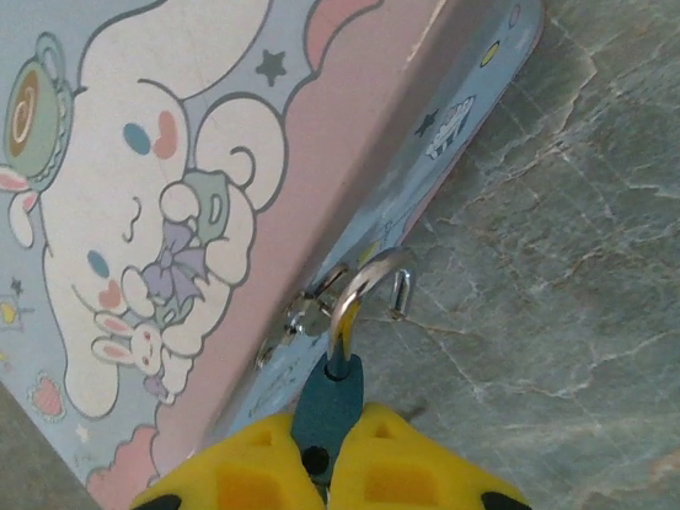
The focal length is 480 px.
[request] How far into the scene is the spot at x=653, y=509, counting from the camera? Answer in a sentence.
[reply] The spot at x=653, y=509 sits 0.136 metres from the camera.
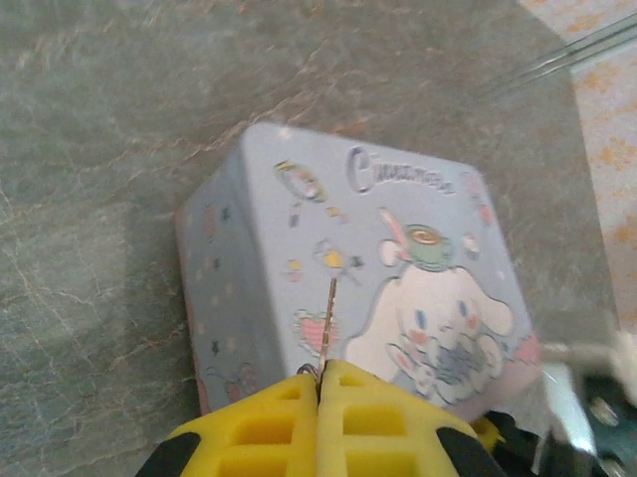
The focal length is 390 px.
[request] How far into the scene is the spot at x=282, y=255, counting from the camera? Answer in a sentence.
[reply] The spot at x=282, y=255 sits 0.131 metres from the camera.
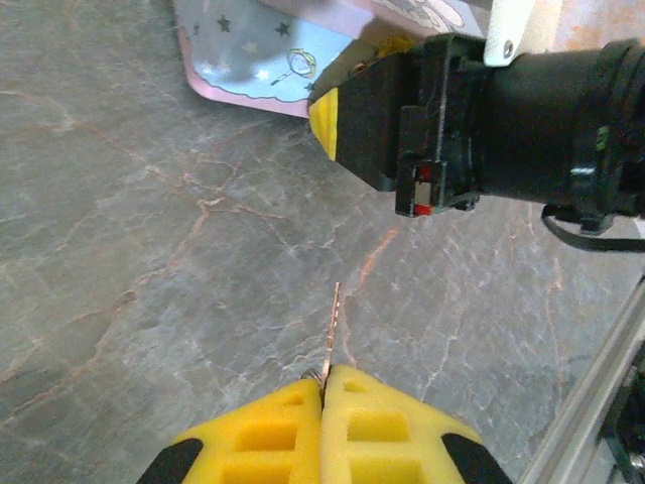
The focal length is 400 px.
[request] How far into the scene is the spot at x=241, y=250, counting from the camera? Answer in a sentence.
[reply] The spot at x=241, y=250 sits 0.201 metres from the camera.
